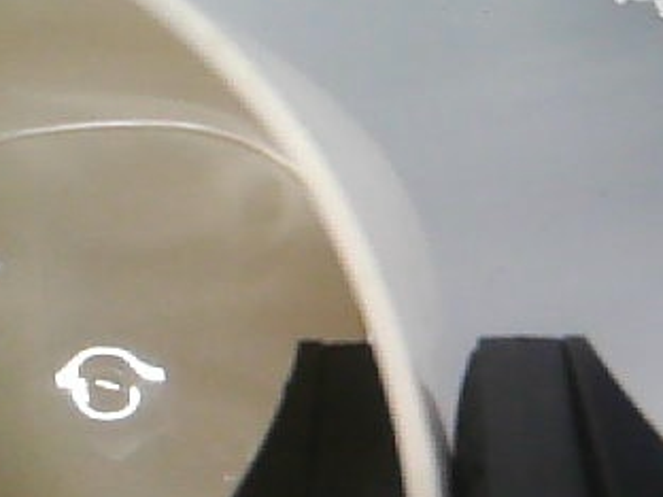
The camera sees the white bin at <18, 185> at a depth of 19.4 cm.
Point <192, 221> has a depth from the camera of 19.6 cm.
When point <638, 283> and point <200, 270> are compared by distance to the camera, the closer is point <200, 270>.
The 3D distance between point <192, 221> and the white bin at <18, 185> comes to 3.1 cm.
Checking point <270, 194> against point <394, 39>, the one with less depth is point <270, 194>.
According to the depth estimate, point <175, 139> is 19.2 cm from the camera.
